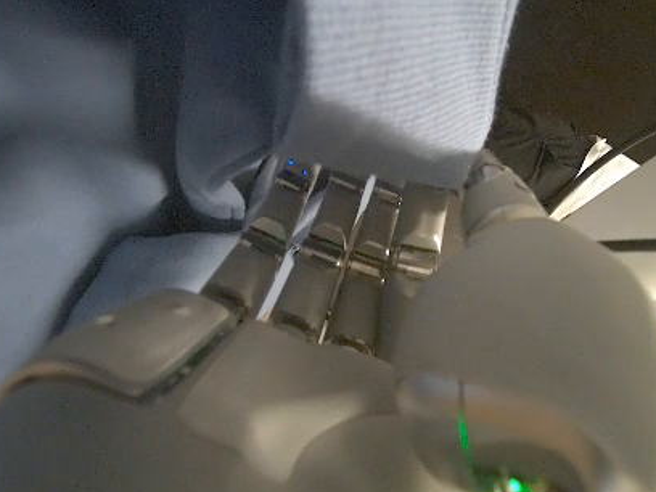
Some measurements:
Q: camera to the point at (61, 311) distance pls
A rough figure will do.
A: 21 centimetres
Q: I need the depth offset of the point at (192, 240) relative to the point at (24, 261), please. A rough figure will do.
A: 4 centimetres
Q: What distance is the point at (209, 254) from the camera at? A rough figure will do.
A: 22 centimetres
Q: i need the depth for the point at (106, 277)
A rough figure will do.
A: 21 centimetres
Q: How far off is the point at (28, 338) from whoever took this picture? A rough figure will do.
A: 20 centimetres
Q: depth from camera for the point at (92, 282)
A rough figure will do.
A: 21 centimetres
